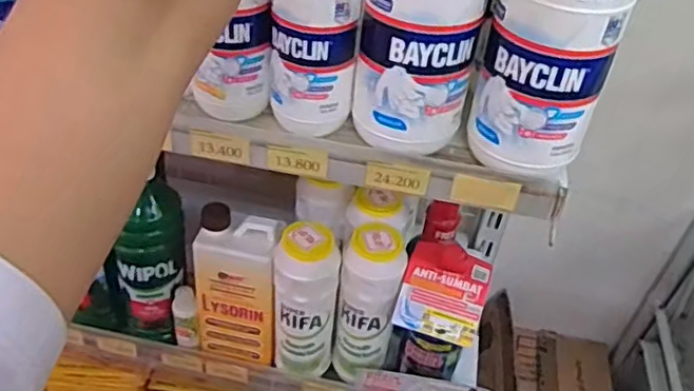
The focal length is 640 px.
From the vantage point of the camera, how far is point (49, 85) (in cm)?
20.3

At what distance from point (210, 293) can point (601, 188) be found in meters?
0.585

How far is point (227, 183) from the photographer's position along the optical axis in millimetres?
1090

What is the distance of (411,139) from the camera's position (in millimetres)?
509

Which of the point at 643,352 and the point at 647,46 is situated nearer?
the point at 647,46

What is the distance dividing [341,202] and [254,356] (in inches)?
8.54

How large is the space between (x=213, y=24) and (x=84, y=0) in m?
0.051

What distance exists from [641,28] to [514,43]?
0.488 m

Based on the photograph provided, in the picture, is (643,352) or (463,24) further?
(643,352)

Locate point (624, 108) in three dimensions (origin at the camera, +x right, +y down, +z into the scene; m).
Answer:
(0.384, -0.121, 0.887)

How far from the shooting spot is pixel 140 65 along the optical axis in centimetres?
21.4

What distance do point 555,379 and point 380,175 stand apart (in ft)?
2.611

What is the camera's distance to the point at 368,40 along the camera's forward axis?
0.491 meters

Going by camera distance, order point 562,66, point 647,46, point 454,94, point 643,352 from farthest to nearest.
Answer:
point 643,352 > point 647,46 > point 454,94 > point 562,66

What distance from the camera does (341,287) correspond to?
70.5 cm

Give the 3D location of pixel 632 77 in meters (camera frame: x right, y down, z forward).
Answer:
(0.387, -0.160, 0.871)

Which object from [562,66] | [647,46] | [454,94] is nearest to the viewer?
[562,66]

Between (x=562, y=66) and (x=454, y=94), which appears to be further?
(x=454, y=94)

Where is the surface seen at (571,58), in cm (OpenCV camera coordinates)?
(15.4, -9.4, 44.1)

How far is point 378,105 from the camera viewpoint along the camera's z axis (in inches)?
19.74

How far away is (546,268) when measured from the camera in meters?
1.070

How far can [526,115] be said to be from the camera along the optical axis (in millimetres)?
473

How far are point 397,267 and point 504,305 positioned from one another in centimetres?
54.5
